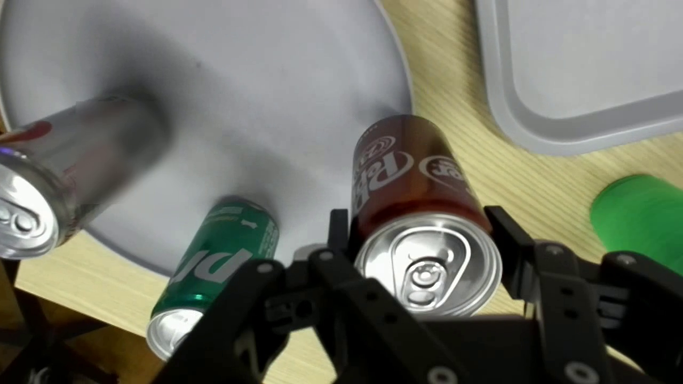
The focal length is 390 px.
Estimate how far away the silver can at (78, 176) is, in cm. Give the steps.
Physical size ≈ 5.4 cm
Endpoints: (53, 115), (95, 216)
Size in pixels = √((95 − 53)² + (216 − 115)²) = 109 px
Distance = focal length × physical size ÷ size in pixels = 390 × 5.4 ÷ 109 = 19.3 cm
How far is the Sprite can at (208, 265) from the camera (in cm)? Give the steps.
Physical size ≈ 10.7 cm
Endpoints: (149, 323), (266, 210)
Size in pixels = √((266 − 149)² + (323 − 210)²) = 163 px
Distance = focal length × physical size ÷ size in pixels = 390 × 10.7 ÷ 163 = 25.6 cm
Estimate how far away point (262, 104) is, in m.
0.255
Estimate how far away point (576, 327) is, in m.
0.085
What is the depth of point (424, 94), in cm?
25.1
